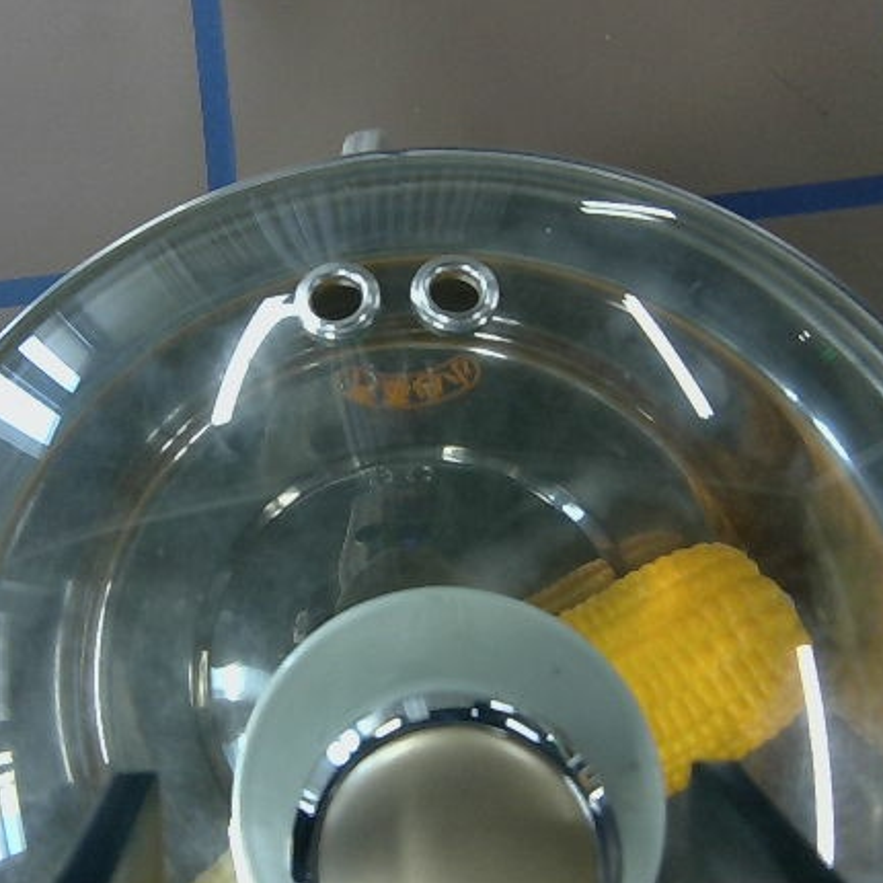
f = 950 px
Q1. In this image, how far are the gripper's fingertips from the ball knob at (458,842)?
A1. 3.7 centimetres

